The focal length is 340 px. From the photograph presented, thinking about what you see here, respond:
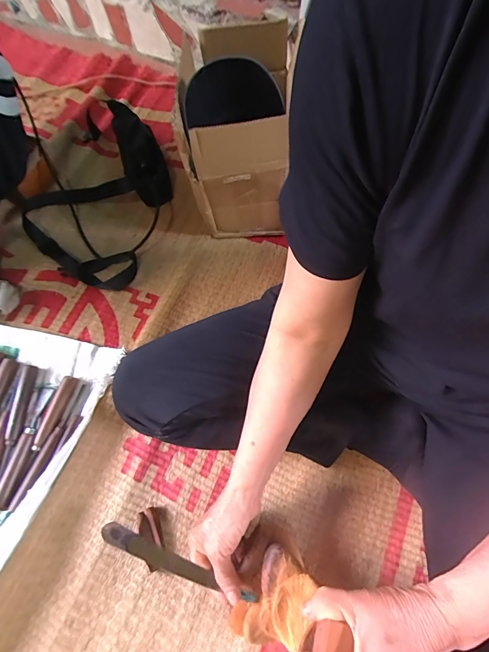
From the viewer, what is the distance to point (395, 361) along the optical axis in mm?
371

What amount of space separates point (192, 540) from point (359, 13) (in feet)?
1.57

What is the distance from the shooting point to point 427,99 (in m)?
0.16

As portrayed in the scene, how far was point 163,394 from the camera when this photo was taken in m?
0.41

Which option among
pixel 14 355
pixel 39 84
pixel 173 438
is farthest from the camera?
pixel 39 84

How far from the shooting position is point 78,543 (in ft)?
1.52

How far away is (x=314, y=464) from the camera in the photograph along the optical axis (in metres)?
0.49

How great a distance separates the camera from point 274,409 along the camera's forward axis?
1.228 ft

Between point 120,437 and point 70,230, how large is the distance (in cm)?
39.8

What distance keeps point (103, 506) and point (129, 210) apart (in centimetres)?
51.9

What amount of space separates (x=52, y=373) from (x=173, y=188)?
41.2 cm

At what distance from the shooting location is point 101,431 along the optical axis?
510mm

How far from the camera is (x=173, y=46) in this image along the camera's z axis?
0.78m

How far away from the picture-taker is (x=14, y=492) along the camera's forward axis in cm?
47.3

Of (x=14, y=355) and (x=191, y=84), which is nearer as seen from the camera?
(x=191, y=84)

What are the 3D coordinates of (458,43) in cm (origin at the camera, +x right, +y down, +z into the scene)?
(8.8, -11.7, 14.2)

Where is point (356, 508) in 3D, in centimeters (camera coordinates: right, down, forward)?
(15.6, 25.3, 47.6)

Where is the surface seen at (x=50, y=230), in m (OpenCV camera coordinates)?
(-0.364, -0.180, 0.642)

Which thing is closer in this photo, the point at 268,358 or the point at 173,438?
the point at 268,358

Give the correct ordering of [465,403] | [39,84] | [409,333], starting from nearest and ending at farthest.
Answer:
[409,333]
[465,403]
[39,84]

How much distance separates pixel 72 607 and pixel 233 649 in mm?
208

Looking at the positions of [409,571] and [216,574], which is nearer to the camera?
[216,574]

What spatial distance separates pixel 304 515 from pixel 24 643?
37.9 cm
